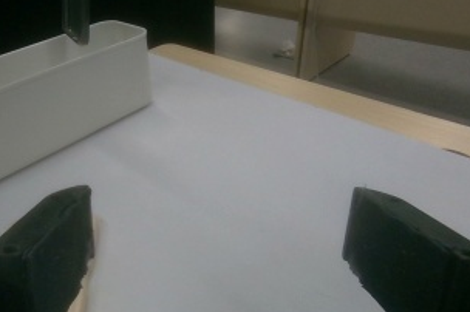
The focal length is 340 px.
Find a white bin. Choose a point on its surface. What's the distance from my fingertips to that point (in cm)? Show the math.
Where the fingertips would meet: at (214, 200), depth ≈ 11.2 cm
White bin: at (17, 111), depth ≈ 33.5 cm
Forward = object depth − fingertip depth = 33.5 − 11.2 = 22.3 cm
Right of the fingertips ≈ -17.9 cm
Down from the fingertips ≈ -7.6 cm
Distance = √(forward² + right² + down²) = √(22.3² + (-17.9)² + (-7.6)²) = 29.6 cm
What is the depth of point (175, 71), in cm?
53.1
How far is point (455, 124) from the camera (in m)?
0.400
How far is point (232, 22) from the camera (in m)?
2.796
